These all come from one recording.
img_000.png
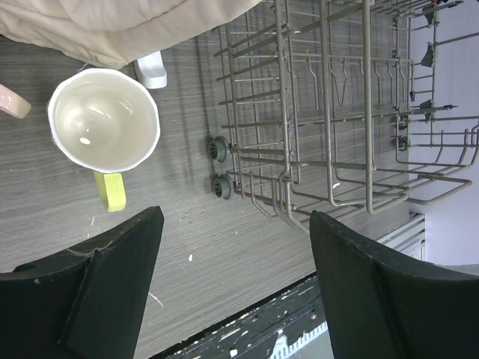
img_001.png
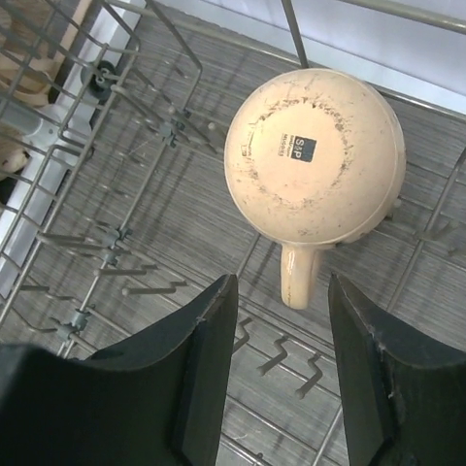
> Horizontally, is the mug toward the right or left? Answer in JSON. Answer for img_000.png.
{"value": "left"}
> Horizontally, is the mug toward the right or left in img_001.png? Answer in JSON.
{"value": "right"}
